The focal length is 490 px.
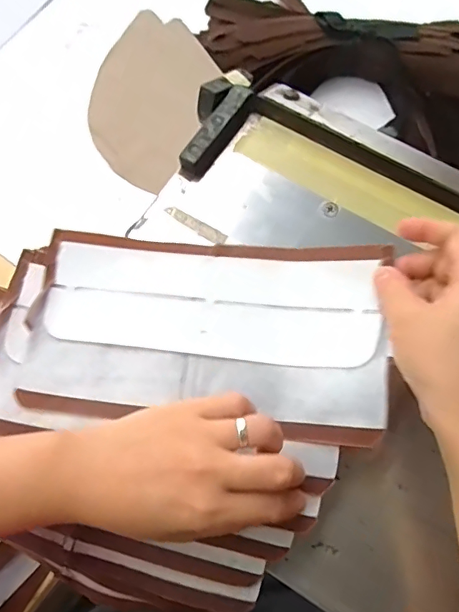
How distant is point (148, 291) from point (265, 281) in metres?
0.078

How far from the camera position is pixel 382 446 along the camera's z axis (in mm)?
309

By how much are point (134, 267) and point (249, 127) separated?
152mm

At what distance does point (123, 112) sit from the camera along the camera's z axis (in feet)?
1.838

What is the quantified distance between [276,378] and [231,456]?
7.4 cm

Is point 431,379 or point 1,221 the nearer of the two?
point 431,379

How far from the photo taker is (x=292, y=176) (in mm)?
382

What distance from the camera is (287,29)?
1.790ft

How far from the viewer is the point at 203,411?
256 millimetres

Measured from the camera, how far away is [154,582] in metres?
0.285

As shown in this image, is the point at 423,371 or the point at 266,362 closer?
the point at 423,371

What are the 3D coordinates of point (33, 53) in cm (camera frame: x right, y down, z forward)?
(-23.1, -29.6, 59.1)

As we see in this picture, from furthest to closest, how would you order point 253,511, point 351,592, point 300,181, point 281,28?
1. point 281,28
2. point 300,181
3. point 351,592
4. point 253,511

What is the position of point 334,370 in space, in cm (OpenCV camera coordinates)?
(6.4, 3.9, 29.5)

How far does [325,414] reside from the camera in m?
0.290

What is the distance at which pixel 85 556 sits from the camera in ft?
0.966

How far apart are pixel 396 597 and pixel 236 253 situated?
0.233 metres

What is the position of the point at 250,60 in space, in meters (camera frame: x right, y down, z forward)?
(0.023, -0.268, 0.556)

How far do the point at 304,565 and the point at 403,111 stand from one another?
1.510 feet

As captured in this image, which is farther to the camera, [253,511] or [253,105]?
[253,105]

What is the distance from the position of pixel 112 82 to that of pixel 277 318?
410 mm

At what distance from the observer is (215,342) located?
1.017ft

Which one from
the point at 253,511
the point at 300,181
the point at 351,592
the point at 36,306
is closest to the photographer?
the point at 253,511
